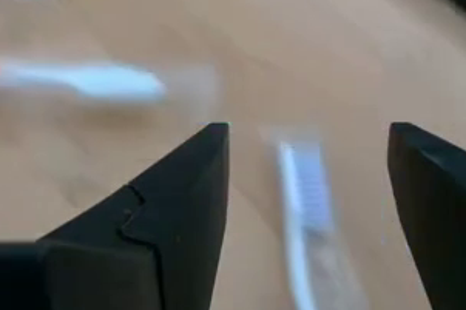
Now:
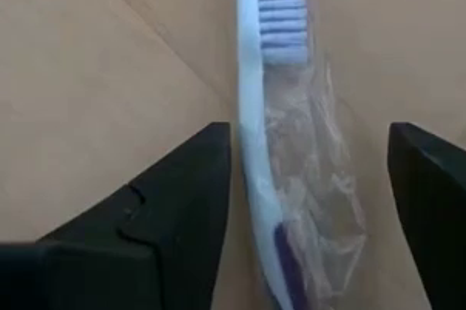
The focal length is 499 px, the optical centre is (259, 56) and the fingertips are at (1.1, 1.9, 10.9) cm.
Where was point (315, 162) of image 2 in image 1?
[343, 303]
